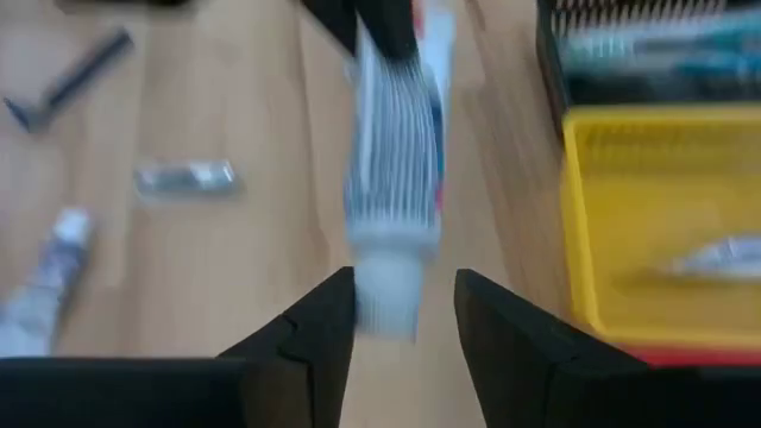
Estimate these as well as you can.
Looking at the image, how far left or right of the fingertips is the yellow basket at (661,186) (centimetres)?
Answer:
Right by 16.1 cm.
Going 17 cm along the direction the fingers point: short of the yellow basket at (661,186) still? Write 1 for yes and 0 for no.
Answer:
0
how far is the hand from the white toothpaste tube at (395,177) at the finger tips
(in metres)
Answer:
0.031 m.
